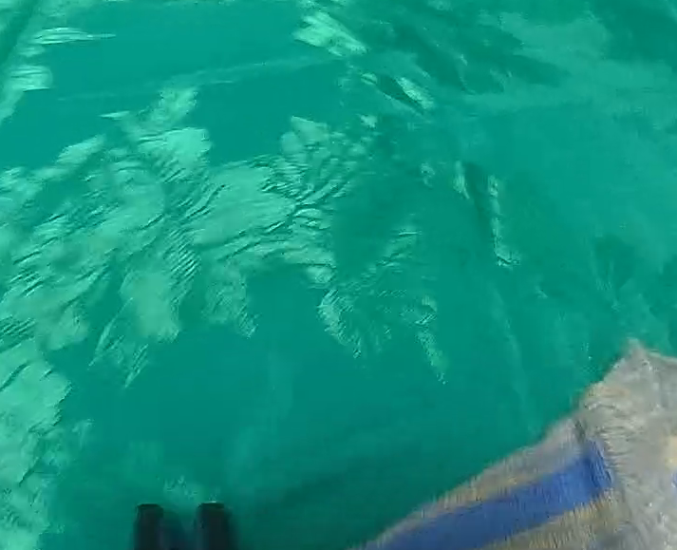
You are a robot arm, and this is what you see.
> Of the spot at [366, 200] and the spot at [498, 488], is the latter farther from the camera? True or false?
false
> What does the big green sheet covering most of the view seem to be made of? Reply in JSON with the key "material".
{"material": "plastic, like a tarp"}
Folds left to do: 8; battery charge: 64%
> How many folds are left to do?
There are 8 folds left to do.
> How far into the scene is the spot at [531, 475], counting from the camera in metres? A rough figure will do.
roughly 0.10 m
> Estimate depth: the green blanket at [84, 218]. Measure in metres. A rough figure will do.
roughly 0.14 m
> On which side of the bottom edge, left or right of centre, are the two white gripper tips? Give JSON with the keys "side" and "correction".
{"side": "left", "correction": "the two tips are black, not white"}
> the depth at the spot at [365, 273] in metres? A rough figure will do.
roughly 0.13 m
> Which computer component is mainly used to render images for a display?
The graphics card (GPU)
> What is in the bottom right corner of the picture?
A greyish woven cloth or sack with a blue stripe
